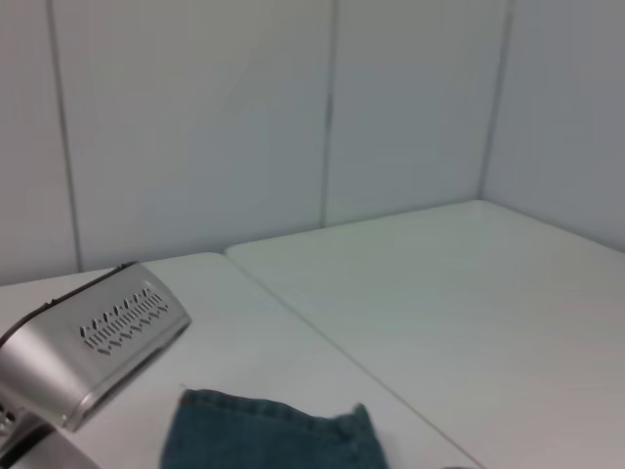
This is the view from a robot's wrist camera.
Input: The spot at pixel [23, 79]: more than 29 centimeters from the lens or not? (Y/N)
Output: Y
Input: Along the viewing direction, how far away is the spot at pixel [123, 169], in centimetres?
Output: Roughly 78.4 centimeters.
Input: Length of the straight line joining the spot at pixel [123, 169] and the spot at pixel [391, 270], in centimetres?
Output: 39.4 centimeters
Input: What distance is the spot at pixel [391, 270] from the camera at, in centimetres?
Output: It's roughly 85.7 centimeters from the lens.
